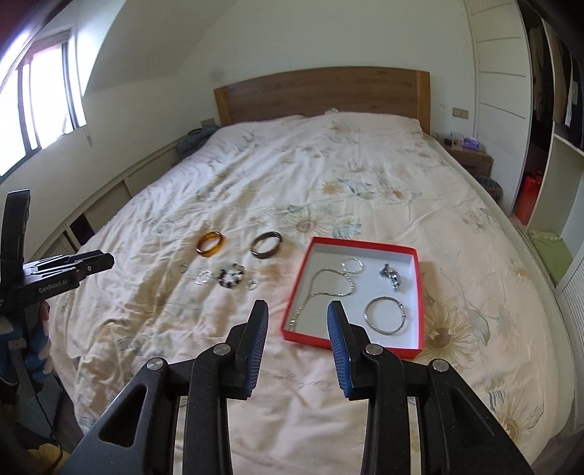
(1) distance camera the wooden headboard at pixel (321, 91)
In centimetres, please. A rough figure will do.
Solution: 150 cm.
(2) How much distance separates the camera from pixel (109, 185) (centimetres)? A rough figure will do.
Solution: 122 cm.
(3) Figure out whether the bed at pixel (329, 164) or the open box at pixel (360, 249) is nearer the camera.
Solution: The open box.
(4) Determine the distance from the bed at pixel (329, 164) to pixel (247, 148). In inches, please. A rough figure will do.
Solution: 25 in.
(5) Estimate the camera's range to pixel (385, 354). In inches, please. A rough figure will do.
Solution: 3 in.
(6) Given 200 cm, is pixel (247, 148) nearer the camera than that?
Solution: Yes.
